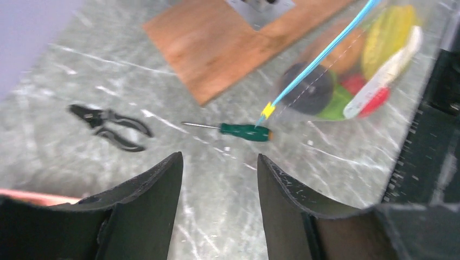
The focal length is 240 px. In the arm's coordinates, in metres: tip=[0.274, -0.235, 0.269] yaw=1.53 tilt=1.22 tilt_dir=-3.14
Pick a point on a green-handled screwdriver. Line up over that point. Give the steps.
Green-handled screwdriver: pixel (256, 134)
Spot straight below the gripper: (241, 190)
Error right in the image ≈ 0.026 m
Error up in the image ≈ 0.089 m
Image right, in the arm's axes = (cos(yaw), sin(yaw)) = (cos(1.53), sin(1.53)) = (0.041, 0.999)
Image up, in the arm's axes = (-sin(yaw), cos(yaw)) = (-0.999, 0.041)
Move = error right * image right + error up * image up = 0.026 * (0.041, 0.999) + 0.089 * (-0.999, 0.041) = (-0.088, 0.030) m
Target = tip + move = (0.274, -0.235) + (-0.088, 0.030) = (0.186, -0.205) m
Length of the move = sqrt((-0.088)^2 + 0.030^2) = 0.093 m
Already lined up (within 0.02 m)? 0.093 >= 0.02, so no
